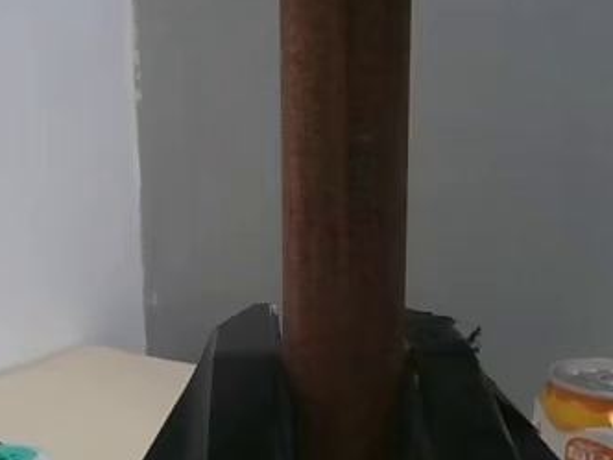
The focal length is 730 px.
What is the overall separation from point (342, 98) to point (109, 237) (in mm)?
824

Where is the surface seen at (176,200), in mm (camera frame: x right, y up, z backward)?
(-157, 35, -872)

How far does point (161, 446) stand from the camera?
66mm

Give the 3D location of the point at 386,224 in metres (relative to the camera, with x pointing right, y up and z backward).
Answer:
(0.008, 0.000, -0.071)

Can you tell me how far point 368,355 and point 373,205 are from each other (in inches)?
0.58

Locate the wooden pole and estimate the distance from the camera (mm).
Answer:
(348, 276), 71 mm

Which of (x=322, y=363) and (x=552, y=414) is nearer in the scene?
(x=322, y=363)

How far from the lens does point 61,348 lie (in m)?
0.798

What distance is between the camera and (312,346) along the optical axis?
72 millimetres

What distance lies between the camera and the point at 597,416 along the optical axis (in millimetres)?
313

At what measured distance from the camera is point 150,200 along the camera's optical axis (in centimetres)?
89.1

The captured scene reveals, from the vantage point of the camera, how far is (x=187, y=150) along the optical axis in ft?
2.803

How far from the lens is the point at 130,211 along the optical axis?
2.912 feet

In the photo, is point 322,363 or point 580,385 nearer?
point 322,363

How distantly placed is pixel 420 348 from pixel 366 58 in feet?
0.102

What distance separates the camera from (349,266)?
0.071 meters
